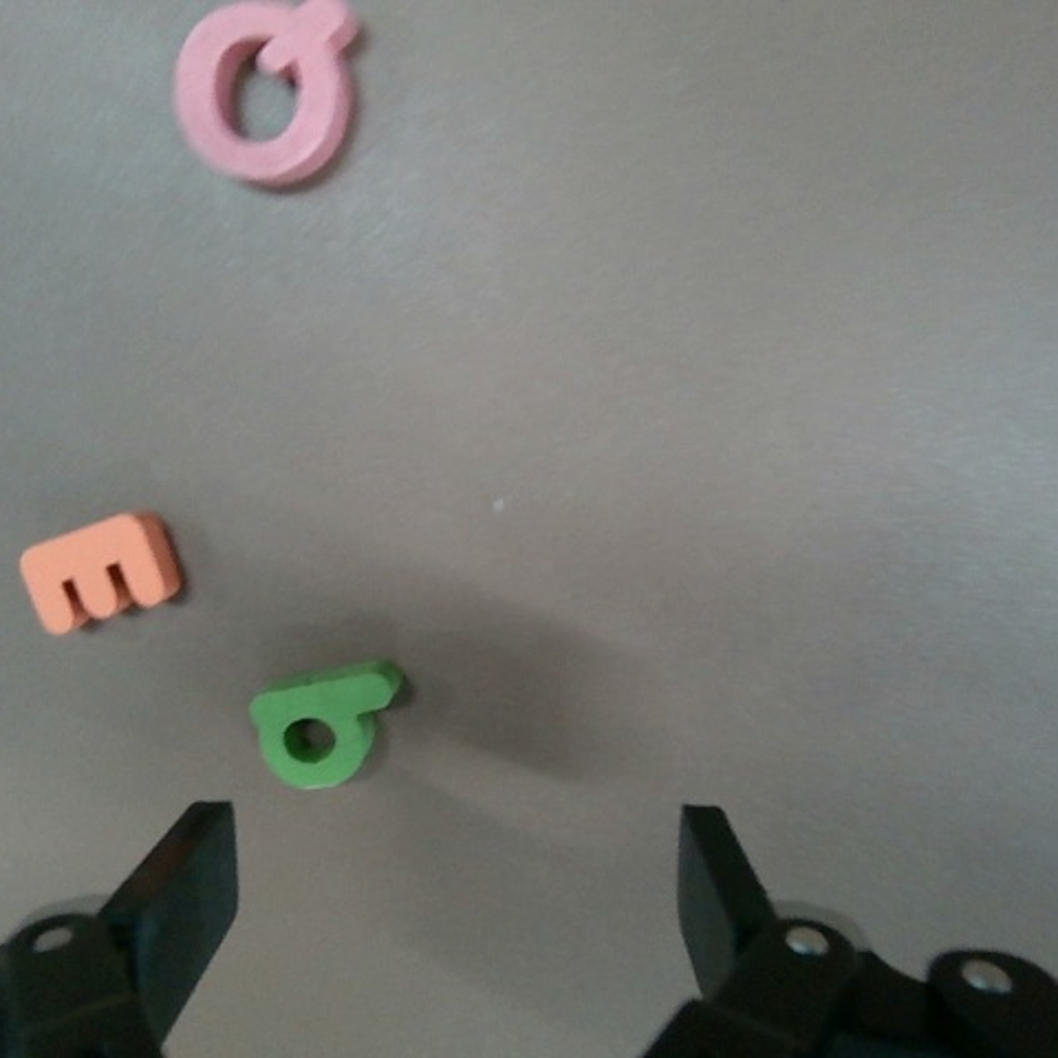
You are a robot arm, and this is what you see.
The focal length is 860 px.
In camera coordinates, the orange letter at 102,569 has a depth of 19 centimetres.
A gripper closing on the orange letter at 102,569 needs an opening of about 2 centimetres.
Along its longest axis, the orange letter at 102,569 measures 3 centimetres.
